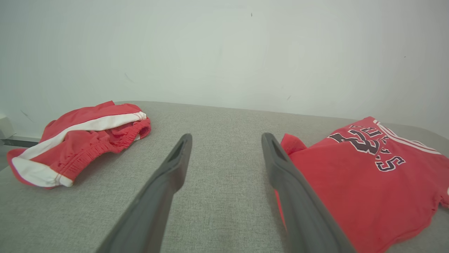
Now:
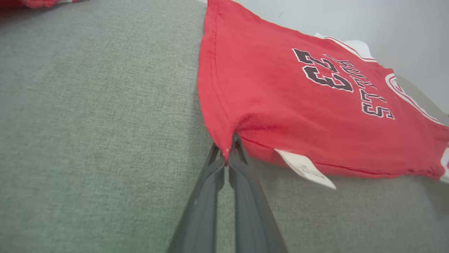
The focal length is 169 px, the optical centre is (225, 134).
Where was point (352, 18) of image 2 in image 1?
[353, 89]
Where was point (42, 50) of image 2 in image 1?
[126, 187]
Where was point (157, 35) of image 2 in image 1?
[198, 157]
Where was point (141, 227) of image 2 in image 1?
out of view
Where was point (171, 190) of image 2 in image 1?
out of view
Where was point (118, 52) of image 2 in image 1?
hidden
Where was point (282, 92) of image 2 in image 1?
hidden
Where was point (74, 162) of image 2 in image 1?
out of view
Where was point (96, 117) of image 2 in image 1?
[166, 242]
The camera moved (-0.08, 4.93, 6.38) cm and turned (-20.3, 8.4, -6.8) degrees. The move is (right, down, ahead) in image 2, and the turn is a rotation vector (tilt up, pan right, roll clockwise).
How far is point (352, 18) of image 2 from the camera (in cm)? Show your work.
Match in image 1: (353, 89)
Lens distortion: too large to triangulate
Depth by eye ≈ 53.5 cm
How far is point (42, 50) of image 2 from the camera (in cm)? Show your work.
Match in image 1: (126, 187)
Lens distortion: too large to triangulate
Depth by eye ≈ 13.7 cm
